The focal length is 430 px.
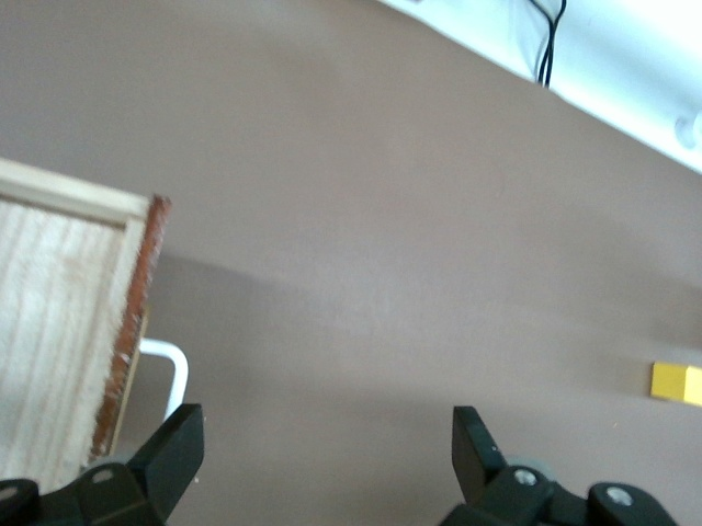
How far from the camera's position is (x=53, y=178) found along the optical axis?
0.748 feet

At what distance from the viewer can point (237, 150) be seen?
432 millimetres

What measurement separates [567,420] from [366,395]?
1.001ft

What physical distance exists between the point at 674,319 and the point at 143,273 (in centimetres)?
78.2

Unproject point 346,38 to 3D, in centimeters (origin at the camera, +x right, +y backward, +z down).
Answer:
(-1.0, -49.1, -26.6)

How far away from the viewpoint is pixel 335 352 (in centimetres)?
45.4

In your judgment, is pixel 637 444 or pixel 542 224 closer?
pixel 542 224

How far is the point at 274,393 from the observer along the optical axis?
1.398 feet

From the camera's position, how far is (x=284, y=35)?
0.461m

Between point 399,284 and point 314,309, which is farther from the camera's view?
point 399,284

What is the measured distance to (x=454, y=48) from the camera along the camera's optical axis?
55.1 centimetres

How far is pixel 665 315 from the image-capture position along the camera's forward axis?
0.673m

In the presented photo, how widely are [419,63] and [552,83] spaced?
22.7 centimetres

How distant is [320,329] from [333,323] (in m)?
0.016

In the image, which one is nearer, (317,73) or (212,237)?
(212,237)

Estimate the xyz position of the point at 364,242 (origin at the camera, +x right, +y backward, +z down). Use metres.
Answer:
(0.011, -0.478, -0.028)

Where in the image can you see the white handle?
(180, 368)

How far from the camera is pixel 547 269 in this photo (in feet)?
1.911

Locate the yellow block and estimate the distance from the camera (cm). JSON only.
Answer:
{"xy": [675, 384], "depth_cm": 62.5}
